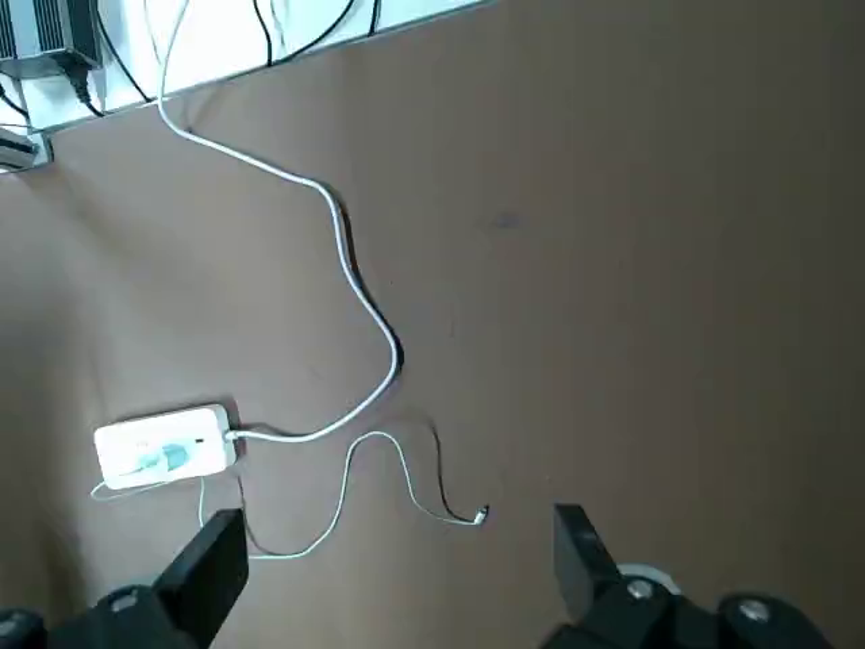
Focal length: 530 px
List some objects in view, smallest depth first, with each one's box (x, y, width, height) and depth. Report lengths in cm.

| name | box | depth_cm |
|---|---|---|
| black cable | [61, 61, 44, 57] | 68.0 |
| white power strip | [95, 404, 142, 85] | 68.6 |

